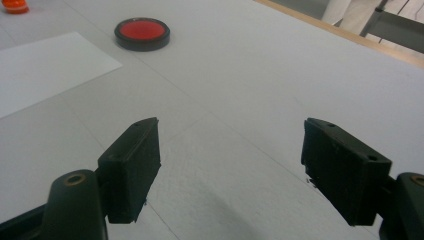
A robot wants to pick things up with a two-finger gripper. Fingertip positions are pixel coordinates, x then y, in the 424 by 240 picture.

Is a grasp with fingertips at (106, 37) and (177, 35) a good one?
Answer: Yes

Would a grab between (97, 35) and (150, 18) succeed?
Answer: No

